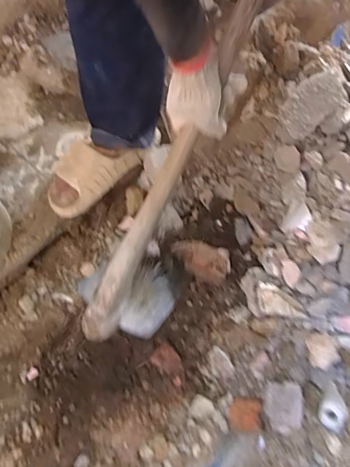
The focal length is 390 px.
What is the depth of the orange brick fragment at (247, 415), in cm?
75.6
